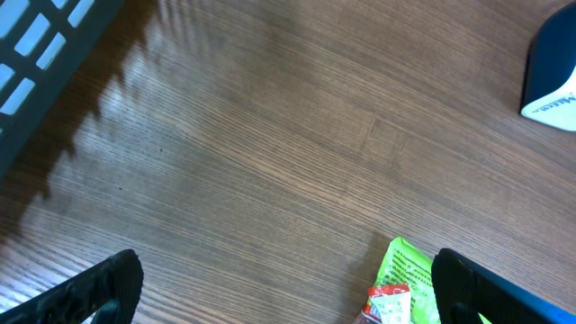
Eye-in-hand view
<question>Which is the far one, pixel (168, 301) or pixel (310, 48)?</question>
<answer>pixel (310, 48)</answer>
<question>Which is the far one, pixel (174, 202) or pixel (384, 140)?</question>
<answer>pixel (384, 140)</answer>
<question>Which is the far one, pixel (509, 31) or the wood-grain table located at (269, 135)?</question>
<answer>pixel (509, 31)</answer>
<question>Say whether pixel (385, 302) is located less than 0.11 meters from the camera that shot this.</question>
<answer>no</answer>
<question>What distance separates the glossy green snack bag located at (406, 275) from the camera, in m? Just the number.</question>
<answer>0.257</answer>
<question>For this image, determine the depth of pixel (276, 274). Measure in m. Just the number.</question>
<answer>0.254</answer>
